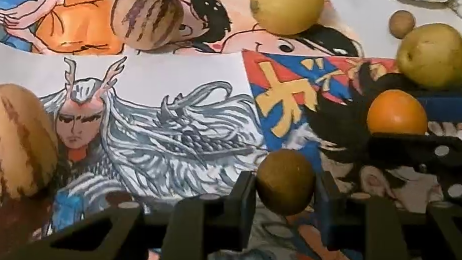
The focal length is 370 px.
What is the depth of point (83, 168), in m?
0.173
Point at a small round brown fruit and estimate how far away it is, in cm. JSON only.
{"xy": [285, 174], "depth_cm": 14.7}
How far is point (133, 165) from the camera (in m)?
0.183
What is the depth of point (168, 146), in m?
0.198
